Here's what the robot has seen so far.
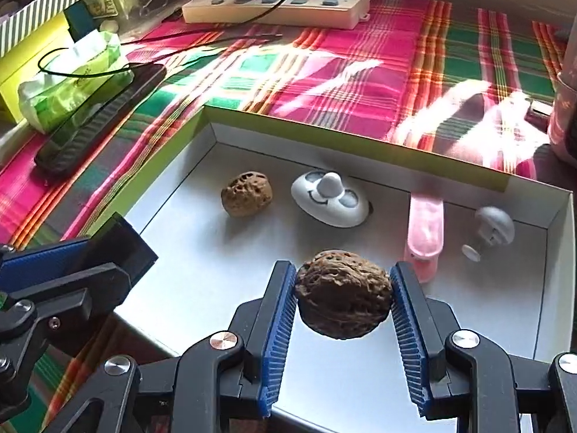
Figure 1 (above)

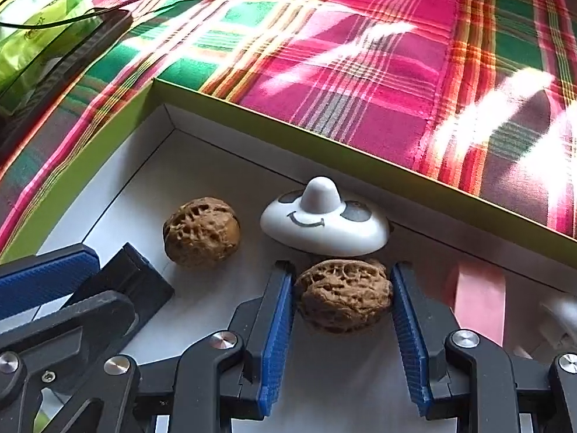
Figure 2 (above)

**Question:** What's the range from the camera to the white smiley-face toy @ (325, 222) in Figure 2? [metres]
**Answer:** Relative to the camera, the white smiley-face toy @ (325, 222) in Figure 2 sits at a depth of 0.114 meters.

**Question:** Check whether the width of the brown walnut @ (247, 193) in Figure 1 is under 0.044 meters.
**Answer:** Yep.

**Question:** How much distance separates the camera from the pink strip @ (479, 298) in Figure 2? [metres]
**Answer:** The pink strip @ (479, 298) in Figure 2 has a depth from the camera of 0.105 meters.

